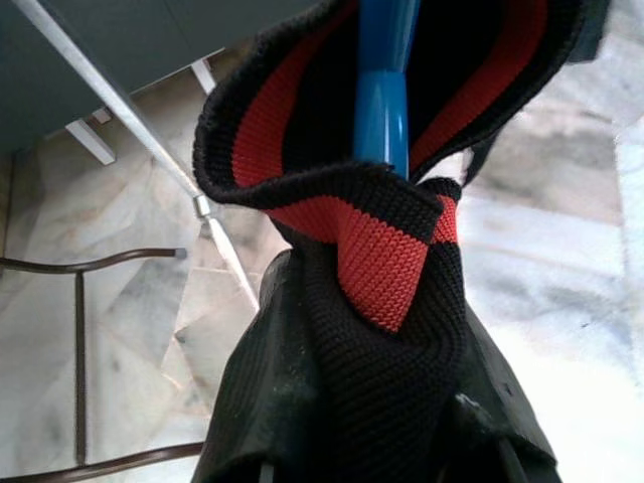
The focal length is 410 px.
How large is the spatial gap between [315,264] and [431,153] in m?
0.034

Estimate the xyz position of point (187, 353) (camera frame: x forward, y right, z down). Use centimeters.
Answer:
(85.1, -28.8, 23.2)

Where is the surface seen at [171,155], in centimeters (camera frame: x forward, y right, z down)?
(59.4, -22.5, -12.8)

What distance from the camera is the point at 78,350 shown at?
780mm

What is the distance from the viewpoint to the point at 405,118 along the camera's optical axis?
71 mm

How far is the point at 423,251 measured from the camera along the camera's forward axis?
0.057 meters

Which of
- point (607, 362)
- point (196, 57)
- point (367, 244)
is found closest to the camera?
point (367, 244)

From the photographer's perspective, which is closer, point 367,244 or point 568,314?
point 367,244

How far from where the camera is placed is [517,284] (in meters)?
0.757

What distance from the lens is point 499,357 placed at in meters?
0.062

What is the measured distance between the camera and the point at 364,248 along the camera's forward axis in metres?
0.056

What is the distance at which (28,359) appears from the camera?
957 mm

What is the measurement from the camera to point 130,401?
32.67 inches

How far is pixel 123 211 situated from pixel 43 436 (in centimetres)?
56.4

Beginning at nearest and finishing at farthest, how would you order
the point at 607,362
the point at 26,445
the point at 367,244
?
the point at 367,244 < the point at 607,362 < the point at 26,445

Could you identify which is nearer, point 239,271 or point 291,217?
point 291,217

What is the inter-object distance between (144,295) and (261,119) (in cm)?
99.0

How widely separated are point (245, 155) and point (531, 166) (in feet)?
3.091

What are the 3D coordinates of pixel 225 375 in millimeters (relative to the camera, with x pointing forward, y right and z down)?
(62, -15, 20)

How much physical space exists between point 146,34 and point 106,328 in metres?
0.690

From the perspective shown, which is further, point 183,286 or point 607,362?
point 183,286

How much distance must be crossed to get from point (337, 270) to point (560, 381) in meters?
0.749

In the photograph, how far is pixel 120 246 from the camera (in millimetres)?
1060
